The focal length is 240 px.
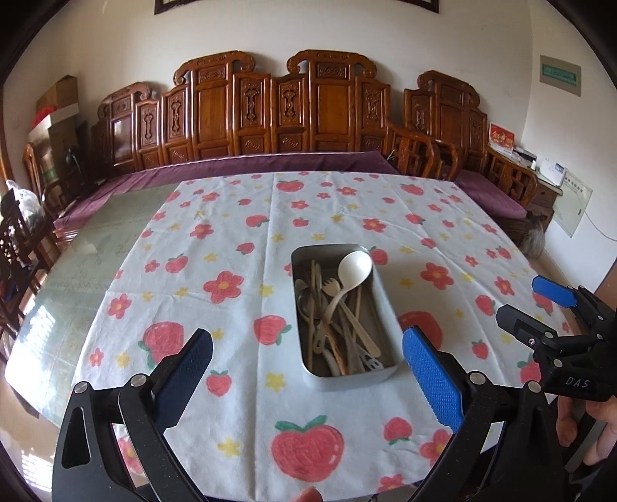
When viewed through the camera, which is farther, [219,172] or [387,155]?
[387,155]

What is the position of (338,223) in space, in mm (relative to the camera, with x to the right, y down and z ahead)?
(66, -87, 515)

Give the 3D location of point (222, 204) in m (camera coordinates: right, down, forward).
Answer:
(-0.222, -0.151, 0.576)

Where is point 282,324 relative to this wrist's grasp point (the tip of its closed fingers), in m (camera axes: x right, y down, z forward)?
(-0.036, 0.053, 0.196)

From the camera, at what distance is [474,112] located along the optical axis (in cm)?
109.1

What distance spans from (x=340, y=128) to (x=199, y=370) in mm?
1401

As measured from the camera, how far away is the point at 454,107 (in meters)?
1.094

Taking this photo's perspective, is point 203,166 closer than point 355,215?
No

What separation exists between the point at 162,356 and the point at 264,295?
0.186 m

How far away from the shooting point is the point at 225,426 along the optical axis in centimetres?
21.5

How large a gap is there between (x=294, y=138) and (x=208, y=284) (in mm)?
1135

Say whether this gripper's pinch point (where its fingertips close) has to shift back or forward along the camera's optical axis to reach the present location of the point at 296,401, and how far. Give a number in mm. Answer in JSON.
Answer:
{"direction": "forward", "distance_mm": 116}

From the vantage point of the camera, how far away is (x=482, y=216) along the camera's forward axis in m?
0.593

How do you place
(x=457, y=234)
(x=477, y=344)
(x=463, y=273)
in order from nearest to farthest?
(x=477, y=344) → (x=463, y=273) → (x=457, y=234)

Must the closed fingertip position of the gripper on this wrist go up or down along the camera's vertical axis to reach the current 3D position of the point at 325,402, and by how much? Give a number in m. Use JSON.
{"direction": "down", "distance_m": 0.130}

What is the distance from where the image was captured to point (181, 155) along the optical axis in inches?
47.69

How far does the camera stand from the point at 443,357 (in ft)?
0.268

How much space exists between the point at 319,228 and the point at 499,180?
1.471m

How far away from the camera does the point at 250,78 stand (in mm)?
1023

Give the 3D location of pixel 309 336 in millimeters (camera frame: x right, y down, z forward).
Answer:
(1, 98, 303)

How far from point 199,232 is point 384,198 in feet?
1.583

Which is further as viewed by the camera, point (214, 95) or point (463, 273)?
point (214, 95)

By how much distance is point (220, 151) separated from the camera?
1.229m

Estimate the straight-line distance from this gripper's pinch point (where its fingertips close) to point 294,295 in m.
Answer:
0.167

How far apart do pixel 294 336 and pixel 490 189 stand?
4.511ft

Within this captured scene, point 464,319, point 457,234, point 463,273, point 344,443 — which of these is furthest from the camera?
point 457,234

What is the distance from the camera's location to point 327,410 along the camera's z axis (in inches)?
9.34
